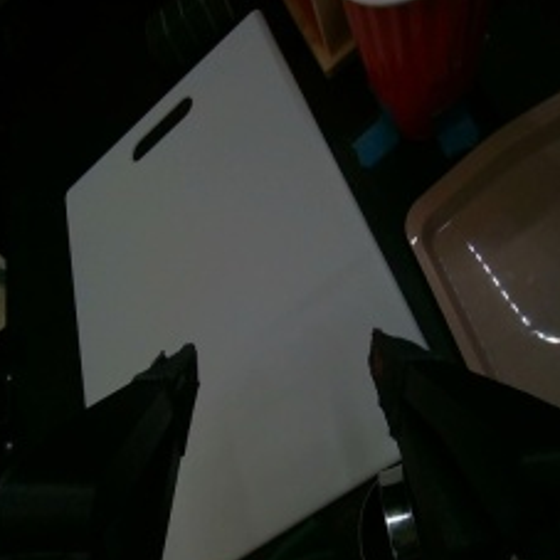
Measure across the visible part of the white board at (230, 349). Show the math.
Actual size ≈ 36.4 cm
Edges: (124, 139), (312, 511)
Size in pixels = √((312 - 124)² + (511 - 139)²) = 417 px
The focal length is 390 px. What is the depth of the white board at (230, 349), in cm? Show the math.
Depth = focal length · actual size / size in pixels = 390 · 36.4 / 417 = 34.0 cm
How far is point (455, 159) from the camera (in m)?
0.264
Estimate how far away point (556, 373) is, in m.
0.205
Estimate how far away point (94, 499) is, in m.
0.071
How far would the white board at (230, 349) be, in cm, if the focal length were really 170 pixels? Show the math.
Depth = focal length · actual size / size in pixels = 170 · 36.4 / 417 = 14.8 cm
